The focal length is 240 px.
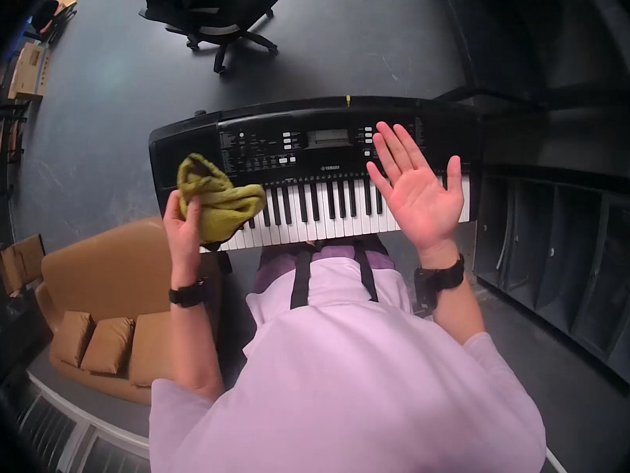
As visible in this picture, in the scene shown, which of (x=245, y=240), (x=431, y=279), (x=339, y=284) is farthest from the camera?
(x=245, y=240)

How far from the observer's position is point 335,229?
608 millimetres

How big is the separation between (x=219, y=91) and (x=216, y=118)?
40.64 inches

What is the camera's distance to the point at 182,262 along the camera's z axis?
362 mm

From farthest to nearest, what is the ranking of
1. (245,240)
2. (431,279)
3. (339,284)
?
(245,240), (339,284), (431,279)

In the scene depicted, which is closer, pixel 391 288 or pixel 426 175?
pixel 426 175

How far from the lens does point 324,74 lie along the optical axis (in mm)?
1256

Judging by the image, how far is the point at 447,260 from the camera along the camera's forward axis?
1.064 feet

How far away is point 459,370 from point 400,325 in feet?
0.367

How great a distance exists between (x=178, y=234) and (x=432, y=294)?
1.357 feet

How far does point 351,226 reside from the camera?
23.98 inches

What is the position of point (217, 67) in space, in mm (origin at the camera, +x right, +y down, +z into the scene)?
(-644, -1067, 1176)

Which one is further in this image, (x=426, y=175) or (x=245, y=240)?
(x=245, y=240)

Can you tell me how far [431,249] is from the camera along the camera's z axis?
328 millimetres

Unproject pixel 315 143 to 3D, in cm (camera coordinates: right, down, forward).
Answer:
(0.0, -21.2, 52.6)

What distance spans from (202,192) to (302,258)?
0.991 ft

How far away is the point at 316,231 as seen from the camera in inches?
23.88

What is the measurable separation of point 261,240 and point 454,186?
1.509 ft

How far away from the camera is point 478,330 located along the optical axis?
0.335 m

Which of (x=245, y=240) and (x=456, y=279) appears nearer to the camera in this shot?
(x=456, y=279)

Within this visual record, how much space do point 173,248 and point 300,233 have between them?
1.051 feet

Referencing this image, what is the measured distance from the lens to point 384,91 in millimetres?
1337

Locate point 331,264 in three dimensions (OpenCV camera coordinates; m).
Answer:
(0.037, 0.061, 0.528)
